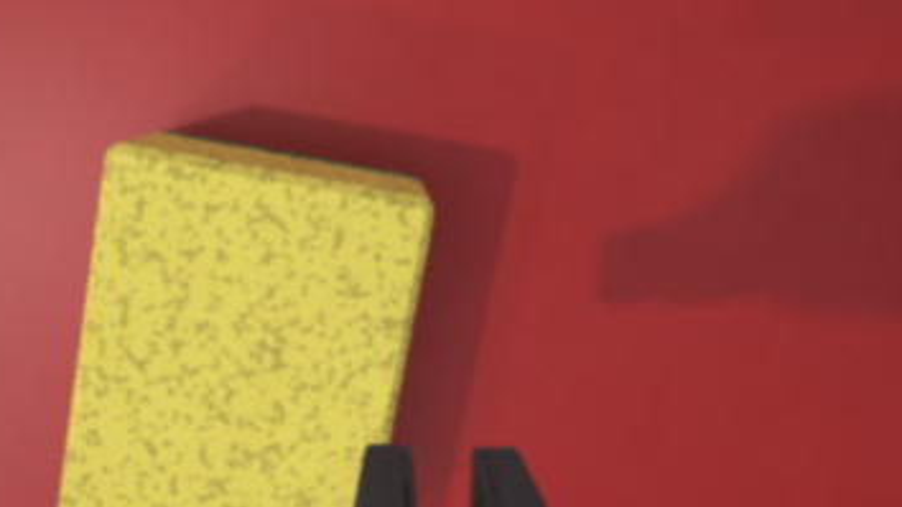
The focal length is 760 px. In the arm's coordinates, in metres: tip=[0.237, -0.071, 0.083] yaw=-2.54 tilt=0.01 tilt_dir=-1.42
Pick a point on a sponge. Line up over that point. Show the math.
Sponge: at (230, 378)
Where the gripper would land: (410, 316)
Offset right in the picture ≈ -0.042 m
Offset up in the picture ≈ -0.003 m
Picture right, in the arm's axes = (cos(yaw), sin(yaw)) = (cos(-2.54), sin(-2.54)) = (-0.824, -0.566)
Picture up, in the arm's axes = (-sin(yaw), cos(yaw)) = (0.566, -0.824)
Move = offset right × picture right + offset up × picture up = -0.042 × (-0.824, -0.566) + (-0.003) × (0.566, -0.824) = (0.033, 0.026) m
Goal = tip + move = (0.237, -0.071) + (0.033, 0.026) = (0.270, -0.045) m
Distance to move = √(0.033² + 0.026²) = 0.042 m
Lined up to begin with (within 0.02 m)? 0.042 ≥ 0.02, so no
